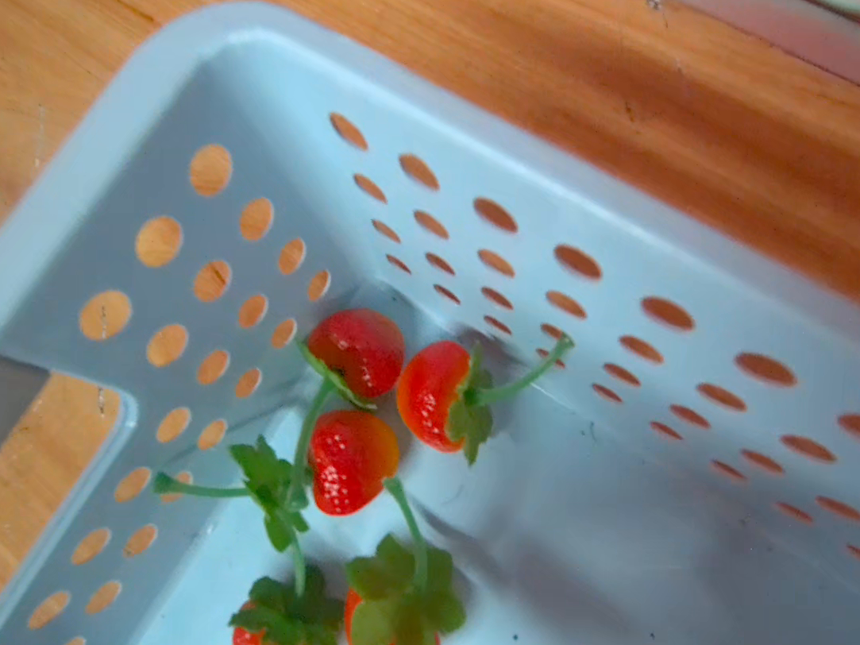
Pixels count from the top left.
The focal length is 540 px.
**Question:** How far off is the red strawberry seen at (x=356, y=453) from whoever took this picture? Give it in mm. Answer in JSON.
**Answer:** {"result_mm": 134}

**Question:** What gripper opening do I need for the red strawberry seen at (x=356, y=453)? Give it in mm. Answer in JSON.
**Answer:** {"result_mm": 23}

